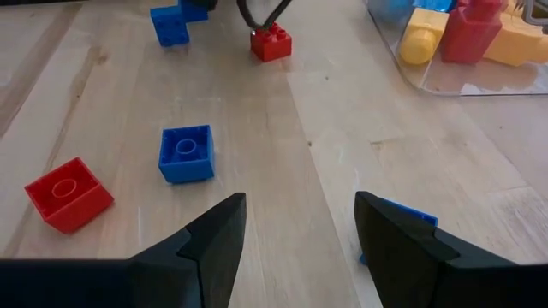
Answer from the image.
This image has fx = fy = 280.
**State the lateral offset of the red block at [69, 196] with respect to the gripper tips. I need it in inches. Round it. Just the number. Use signs: + is right.**
-5

**Along the gripper's pointing direction, how far is the fingertip plane from the small blue block at [194, 13], in inches? Round it. Just the number.**
11

**In this wrist-cam shot, is the small blue block at [194, 13] right of the fingers? Answer yes or no.**
no

